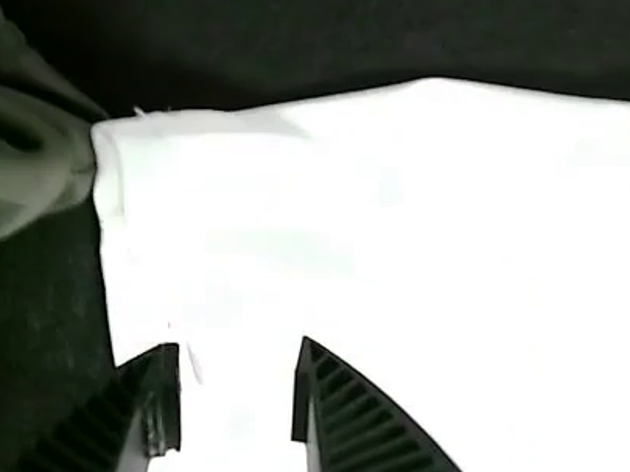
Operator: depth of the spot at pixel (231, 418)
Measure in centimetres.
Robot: 20.8
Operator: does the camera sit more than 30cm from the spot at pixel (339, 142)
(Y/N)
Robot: N
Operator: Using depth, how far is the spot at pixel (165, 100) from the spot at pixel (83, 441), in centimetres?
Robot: 12.1
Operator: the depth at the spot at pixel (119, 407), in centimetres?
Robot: 11.0
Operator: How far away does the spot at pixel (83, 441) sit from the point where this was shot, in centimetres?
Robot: 9.9
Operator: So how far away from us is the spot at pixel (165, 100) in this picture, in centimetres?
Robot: 19.8
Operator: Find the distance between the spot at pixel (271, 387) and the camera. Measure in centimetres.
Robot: 20.7
